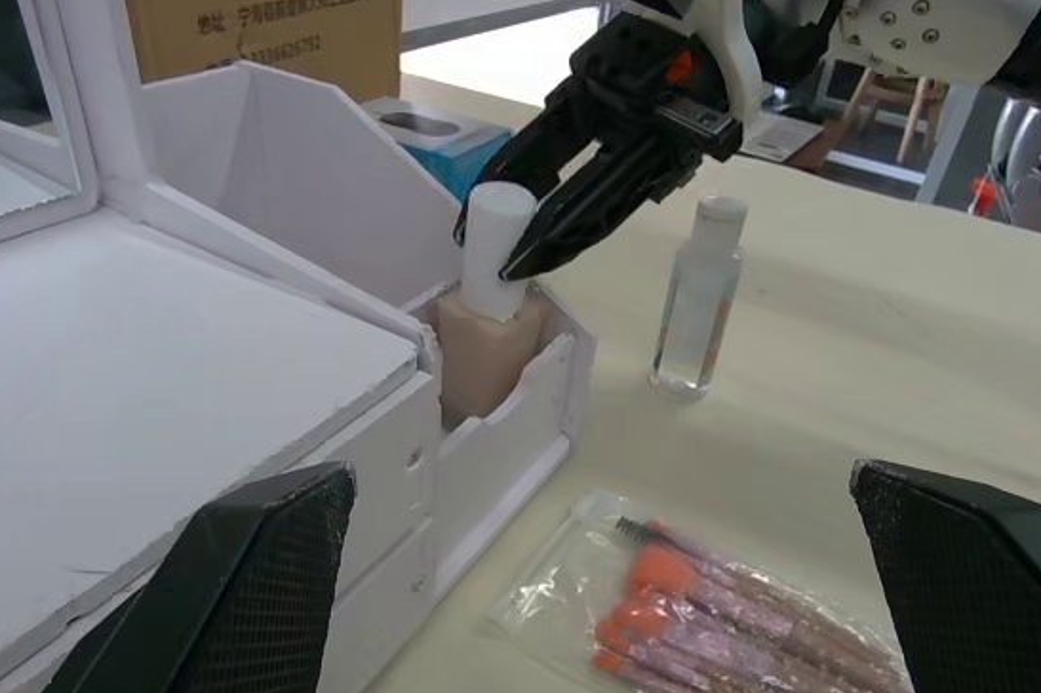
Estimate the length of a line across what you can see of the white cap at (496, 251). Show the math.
Real size ≈ 4.9 cm
Endpoints: (488, 317), (506, 183)
Size in the image = √((506 - 488)² + (317 - 183)²) = 135 px
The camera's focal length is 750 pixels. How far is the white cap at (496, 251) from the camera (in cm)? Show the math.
Distance = focal length × real size / size in the image = 750 × 4.9 / 135 = 27.2 cm
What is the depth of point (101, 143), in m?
0.219
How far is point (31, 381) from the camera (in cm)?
17.0
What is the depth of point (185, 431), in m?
0.162
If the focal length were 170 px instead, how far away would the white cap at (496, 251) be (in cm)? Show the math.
Distance = focal length × real size / size in the image = 170 × 4.9 / 135 = 6.2 cm
